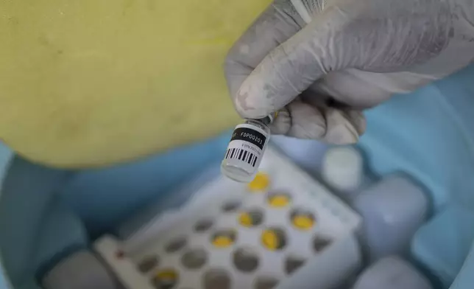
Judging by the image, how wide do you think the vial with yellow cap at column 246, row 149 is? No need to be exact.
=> 16 mm.
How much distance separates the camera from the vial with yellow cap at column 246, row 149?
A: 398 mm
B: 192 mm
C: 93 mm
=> A
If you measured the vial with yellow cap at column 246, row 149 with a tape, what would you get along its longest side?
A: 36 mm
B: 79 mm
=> A
